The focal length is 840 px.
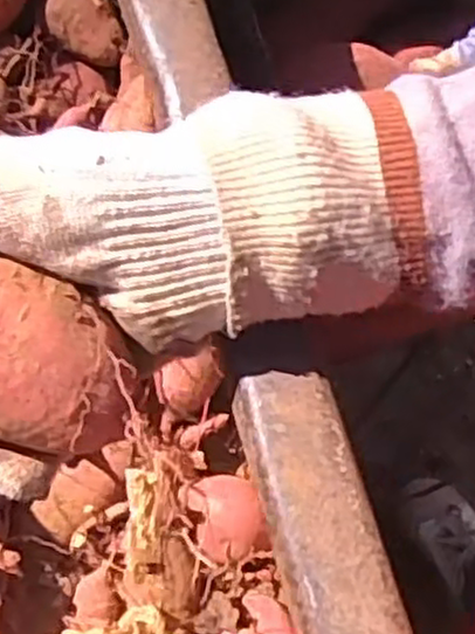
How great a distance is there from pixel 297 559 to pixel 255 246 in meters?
0.10

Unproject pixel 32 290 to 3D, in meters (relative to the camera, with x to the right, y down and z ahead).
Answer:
(-0.059, -0.008, 0.243)

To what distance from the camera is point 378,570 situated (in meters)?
0.26

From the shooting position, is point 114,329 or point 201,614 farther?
point 201,614

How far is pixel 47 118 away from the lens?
2.027ft

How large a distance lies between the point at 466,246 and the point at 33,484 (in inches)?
5.99

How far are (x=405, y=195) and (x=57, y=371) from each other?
113mm

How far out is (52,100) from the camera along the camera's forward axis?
63.5 cm

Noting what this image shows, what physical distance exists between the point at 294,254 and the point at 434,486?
1.02 metres

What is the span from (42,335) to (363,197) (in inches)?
3.93

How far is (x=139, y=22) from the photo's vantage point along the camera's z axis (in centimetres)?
32.6

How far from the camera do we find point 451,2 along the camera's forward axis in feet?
2.10

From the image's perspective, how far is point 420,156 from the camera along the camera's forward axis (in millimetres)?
247

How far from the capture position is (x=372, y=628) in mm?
256

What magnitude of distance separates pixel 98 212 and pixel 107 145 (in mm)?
21

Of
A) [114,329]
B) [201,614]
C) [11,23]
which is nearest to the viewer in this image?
[114,329]

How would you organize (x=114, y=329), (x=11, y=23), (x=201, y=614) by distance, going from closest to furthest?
(x=114, y=329) < (x=201, y=614) < (x=11, y=23)

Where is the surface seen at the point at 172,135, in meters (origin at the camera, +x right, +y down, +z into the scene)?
(-0.019, -0.055, 0.251)

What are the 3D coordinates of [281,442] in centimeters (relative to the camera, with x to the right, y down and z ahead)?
(1.4, 4.0, 27.4)

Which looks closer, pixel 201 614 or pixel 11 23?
pixel 201 614

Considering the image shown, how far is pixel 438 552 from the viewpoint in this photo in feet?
3.69

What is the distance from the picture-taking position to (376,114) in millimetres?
252
